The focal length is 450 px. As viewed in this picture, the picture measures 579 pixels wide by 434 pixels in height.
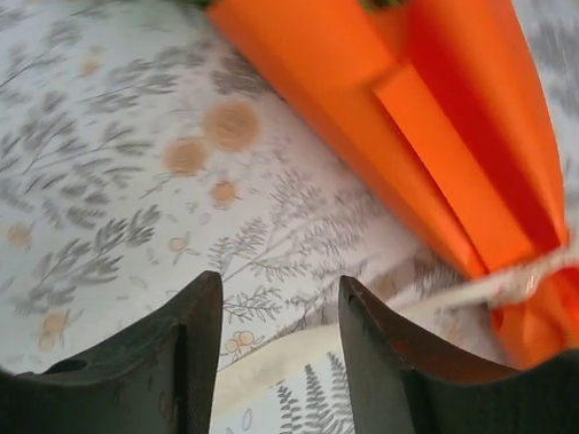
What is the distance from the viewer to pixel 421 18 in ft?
0.968

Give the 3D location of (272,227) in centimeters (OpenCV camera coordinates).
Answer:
(-1.2, 0.7, 31.7)

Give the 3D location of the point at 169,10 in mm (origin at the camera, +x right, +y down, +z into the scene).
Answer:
(-95, -163, 353)

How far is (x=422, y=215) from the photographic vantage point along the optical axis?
0.282m

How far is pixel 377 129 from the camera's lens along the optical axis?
27.3 centimetres

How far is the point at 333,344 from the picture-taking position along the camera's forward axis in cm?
30.2

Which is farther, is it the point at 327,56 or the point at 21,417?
the point at 327,56

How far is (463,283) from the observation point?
1.095 ft

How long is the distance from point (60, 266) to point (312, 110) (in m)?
0.190

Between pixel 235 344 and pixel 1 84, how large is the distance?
243 millimetres

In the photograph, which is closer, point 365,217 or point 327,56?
point 327,56

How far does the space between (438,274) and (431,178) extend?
9.0cm

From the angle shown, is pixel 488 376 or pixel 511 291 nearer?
pixel 488 376

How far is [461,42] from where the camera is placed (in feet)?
0.952

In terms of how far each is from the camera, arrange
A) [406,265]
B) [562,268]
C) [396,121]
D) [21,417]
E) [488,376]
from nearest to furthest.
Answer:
[21,417] → [488,376] → [396,121] → [562,268] → [406,265]

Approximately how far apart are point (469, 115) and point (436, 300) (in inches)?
4.85

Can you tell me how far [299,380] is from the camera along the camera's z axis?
0.290 meters

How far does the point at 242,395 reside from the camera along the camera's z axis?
0.280 meters

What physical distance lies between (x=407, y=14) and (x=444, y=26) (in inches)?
1.03

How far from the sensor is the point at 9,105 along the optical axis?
304mm

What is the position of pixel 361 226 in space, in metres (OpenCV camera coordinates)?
(0.053, 0.007, 0.331)

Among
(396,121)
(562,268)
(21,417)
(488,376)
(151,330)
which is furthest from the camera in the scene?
(562,268)
